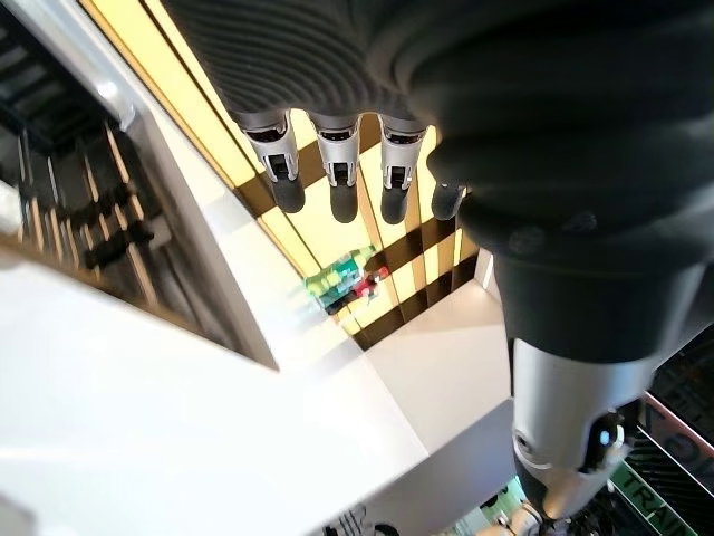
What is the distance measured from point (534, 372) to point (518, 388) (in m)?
0.01

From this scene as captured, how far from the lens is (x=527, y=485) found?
13.6 cm

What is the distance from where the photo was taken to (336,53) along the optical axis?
6.6 centimetres

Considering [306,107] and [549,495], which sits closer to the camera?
[306,107]

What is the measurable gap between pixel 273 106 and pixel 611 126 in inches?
2.89

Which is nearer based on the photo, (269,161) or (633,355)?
(633,355)

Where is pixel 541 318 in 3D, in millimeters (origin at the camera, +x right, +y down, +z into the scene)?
(41, 7, 80)

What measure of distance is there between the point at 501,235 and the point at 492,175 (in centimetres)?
1.3

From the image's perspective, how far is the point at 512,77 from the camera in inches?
1.97

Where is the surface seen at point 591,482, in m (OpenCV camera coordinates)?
(0.079, 0.067, 0.120)

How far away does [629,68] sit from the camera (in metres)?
0.04

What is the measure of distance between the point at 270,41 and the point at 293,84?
0.036ft

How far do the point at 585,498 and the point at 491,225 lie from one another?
0.401 ft

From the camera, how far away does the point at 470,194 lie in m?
0.07

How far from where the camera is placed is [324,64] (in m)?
0.07

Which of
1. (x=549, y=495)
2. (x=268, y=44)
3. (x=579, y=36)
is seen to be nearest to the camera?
(x=579, y=36)

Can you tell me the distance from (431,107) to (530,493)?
0.15 meters

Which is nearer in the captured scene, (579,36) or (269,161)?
(579,36)

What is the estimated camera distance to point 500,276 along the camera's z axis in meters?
0.08

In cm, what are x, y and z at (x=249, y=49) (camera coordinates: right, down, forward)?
(-2.3, -4.8, 7.0)

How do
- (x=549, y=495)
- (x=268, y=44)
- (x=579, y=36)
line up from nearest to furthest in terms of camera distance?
1. (x=579, y=36)
2. (x=268, y=44)
3. (x=549, y=495)

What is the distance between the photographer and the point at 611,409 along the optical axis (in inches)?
3.66

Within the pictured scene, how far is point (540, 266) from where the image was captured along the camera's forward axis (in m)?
0.07
